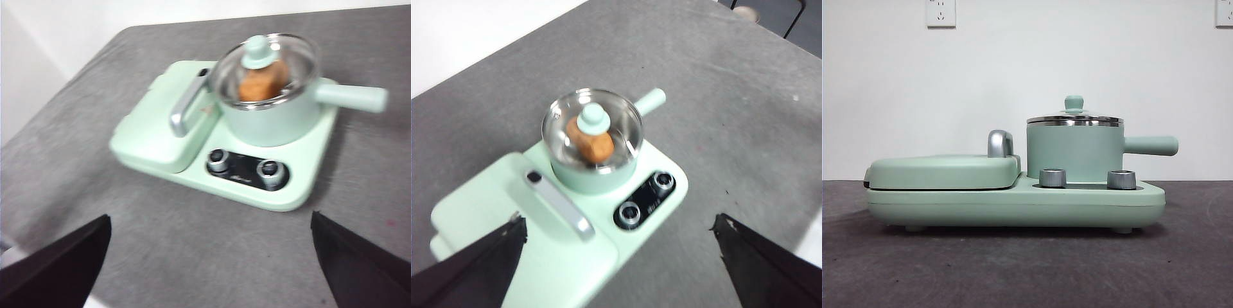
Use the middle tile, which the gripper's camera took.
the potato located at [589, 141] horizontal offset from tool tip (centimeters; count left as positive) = +5.0
